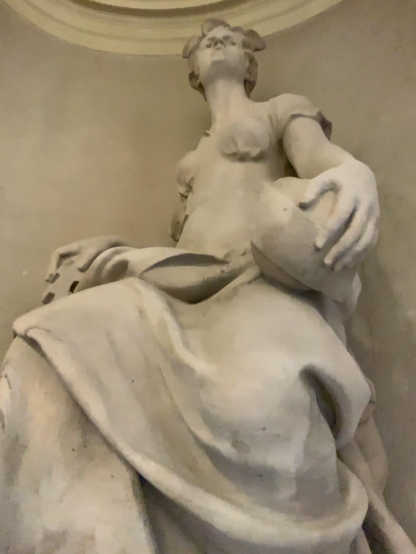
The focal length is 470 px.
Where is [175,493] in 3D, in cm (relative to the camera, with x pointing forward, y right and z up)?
(104, -7, -49)

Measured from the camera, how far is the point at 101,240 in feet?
7.52

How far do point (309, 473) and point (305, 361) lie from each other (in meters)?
0.27

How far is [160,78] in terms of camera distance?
346 centimetres

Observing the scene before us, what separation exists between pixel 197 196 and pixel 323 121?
2.31 feet

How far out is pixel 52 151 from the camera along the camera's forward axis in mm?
3033

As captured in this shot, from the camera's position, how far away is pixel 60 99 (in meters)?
3.22

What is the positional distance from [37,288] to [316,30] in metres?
2.47

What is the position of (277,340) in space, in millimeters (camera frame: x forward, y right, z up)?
(1141, 168, -158)

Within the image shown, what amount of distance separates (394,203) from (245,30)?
1.35 m

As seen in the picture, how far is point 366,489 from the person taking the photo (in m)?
1.44

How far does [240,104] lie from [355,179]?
1.30 meters

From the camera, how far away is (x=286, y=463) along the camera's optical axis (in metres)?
1.09

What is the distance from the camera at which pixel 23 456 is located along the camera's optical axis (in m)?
1.05

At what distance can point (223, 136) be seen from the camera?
7.13 feet

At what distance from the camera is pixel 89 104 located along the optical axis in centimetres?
328

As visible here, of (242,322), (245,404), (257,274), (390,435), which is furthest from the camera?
(390,435)

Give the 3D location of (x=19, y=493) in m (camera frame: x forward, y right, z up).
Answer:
(1.01, -0.41, -0.48)

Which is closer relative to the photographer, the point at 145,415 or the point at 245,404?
the point at 245,404

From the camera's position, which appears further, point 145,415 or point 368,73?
point 368,73

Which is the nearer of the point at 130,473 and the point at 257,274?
the point at 130,473

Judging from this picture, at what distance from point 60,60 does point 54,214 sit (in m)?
1.28

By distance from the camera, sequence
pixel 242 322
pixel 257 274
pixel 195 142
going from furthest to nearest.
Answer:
pixel 195 142 → pixel 257 274 → pixel 242 322
